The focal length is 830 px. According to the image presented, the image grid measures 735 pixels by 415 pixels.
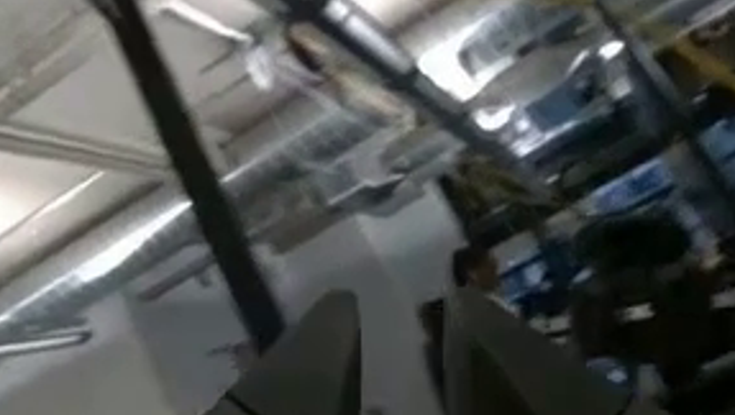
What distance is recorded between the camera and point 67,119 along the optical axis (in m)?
4.254

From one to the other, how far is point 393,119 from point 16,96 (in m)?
2.688

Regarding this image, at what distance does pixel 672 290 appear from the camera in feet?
1.995

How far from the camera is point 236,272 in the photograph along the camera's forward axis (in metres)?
0.848

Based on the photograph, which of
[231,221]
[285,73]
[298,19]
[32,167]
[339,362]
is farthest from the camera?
[285,73]

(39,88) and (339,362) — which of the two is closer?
(339,362)

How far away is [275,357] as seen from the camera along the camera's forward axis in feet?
0.270

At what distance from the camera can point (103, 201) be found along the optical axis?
543.6cm

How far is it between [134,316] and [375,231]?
1.841 m

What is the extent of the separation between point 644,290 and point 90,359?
570.6cm

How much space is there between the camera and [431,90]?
4.092m

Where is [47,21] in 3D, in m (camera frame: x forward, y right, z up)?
(3.593, -1.418, 0.822)

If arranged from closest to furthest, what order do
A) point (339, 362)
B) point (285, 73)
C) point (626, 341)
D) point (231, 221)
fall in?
1. point (339, 362)
2. point (626, 341)
3. point (231, 221)
4. point (285, 73)

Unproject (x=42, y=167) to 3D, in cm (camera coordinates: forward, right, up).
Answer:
(470.9, -187.7, 22.9)

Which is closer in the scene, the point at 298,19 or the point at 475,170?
the point at 298,19

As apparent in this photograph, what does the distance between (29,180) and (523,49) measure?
3302 millimetres

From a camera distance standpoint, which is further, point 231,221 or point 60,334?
point 60,334

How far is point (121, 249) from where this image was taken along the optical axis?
18.037 ft

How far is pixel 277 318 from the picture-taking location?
0.840m

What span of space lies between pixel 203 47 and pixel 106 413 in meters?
2.738

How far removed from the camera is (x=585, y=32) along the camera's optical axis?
228.16 inches

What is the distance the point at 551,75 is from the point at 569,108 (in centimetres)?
26.8

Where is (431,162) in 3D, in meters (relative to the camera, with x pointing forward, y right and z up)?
(5.811, 0.441, 0.314)
